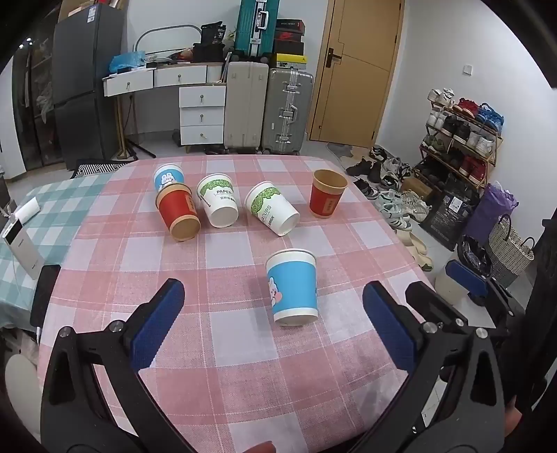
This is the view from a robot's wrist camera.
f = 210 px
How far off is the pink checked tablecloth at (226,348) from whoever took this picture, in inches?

8.9

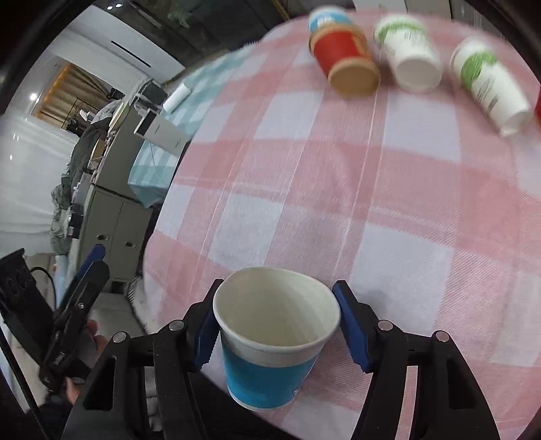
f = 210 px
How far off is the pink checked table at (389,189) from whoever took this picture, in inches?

5.6

